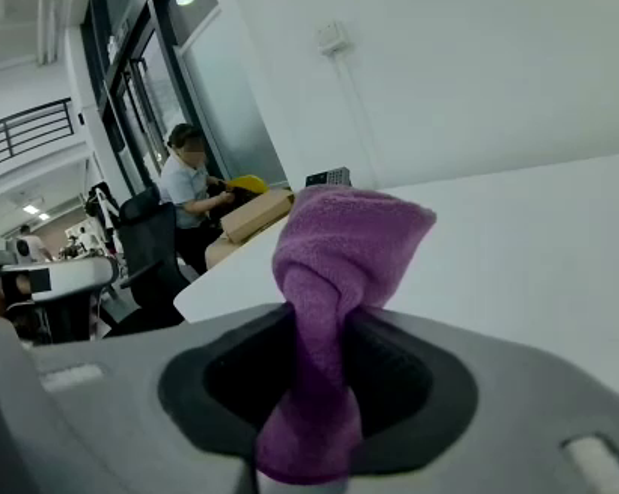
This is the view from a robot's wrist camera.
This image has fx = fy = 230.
Operator: Compute the depth of point [268, 270] in camera coordinates.
(1) 108 cm
(2) 51 cm
Robot: 2
Operator: Depth-wise, point [244, 163] or the cloth at [335, 264]: which comes first?
(1) point [244, 163]
(2) the cloth at [335, 264]
Robot: 2
Operator: distance camera point [264, 216]
(1) 81 cm
(2) 45 cm
Robot: 1
Operator: From where the camera is, is point [124, 109] the more distant one compared to point [315, 262]?
(1) No
(2) Yes
Robot: 2
Operator: Camera-to-point [127, 192] range?
(1) 318 cm
(2) 2529 cm
(3) 634 cm
(4) 1267 cm
Robot: 1
Operator: Is the separation between point [121, 161] and the camera under 200 cm?
(1) No
(2) Yes
Robot: 1
